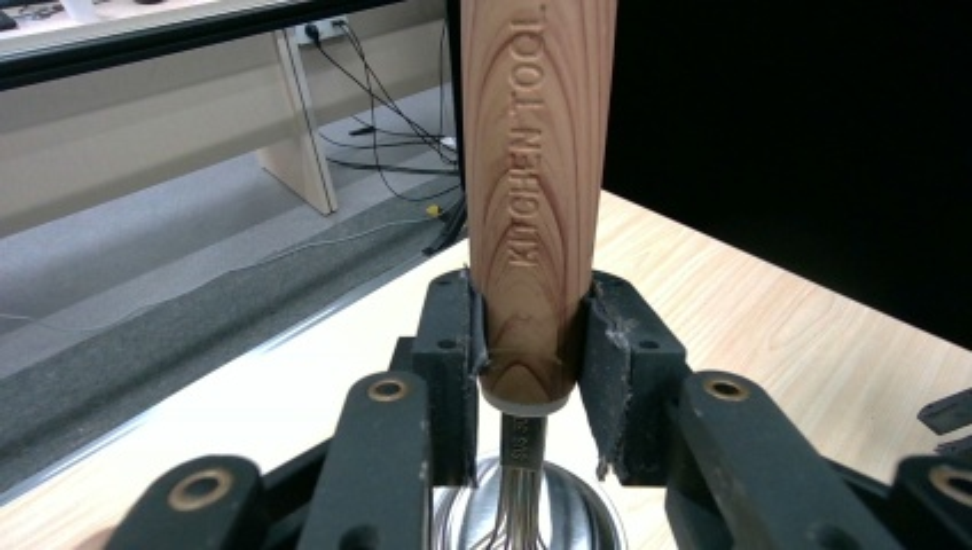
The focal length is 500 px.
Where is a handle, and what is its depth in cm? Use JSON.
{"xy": [537, 42], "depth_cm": 8.0}
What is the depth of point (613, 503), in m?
0.37
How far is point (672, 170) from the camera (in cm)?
99.3
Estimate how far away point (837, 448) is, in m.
0.41
